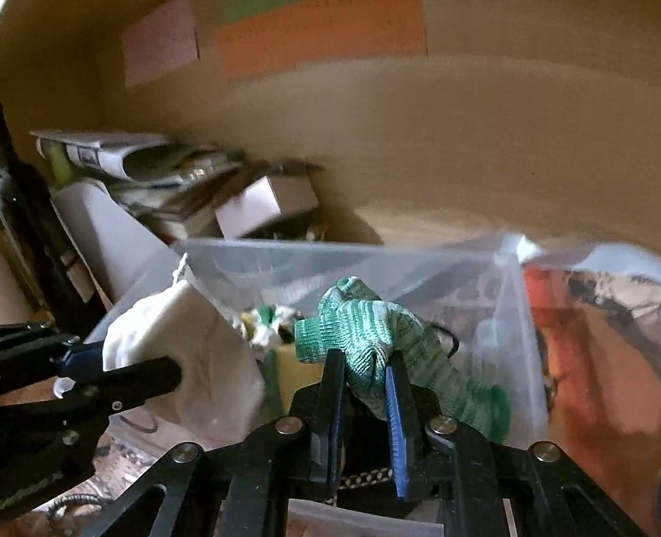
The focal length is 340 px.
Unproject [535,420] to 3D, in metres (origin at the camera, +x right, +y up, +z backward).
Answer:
(0.076, -0.057, -0.100)

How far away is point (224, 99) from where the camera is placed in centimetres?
31.2

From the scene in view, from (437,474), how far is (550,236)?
0.266m

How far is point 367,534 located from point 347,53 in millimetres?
334

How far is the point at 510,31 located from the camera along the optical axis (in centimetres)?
17.6

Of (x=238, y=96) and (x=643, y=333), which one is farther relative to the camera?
(x=238, y=96)

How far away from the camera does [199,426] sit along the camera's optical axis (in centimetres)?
13.9

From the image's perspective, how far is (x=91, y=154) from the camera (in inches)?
9.70

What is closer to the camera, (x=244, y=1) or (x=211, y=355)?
(x=211, y=355)

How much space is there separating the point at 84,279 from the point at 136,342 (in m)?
0.229

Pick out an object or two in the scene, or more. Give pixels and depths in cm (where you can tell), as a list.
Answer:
- dark bottle (27, 203)
- pouch (174, 337): 14.4 cm
- clear bag (642, 355)
- green knitted glove (386, 337): 12.1 cm

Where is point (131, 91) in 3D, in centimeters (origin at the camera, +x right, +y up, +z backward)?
(-27.5, 23.9, -35.0)

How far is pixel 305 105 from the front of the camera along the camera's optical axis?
0.284m

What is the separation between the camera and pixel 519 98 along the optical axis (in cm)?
20.4

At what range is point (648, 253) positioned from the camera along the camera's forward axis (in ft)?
0.669

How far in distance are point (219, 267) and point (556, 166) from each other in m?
0.298

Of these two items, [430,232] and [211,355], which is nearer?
[211,355]

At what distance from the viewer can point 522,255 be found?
267 mm
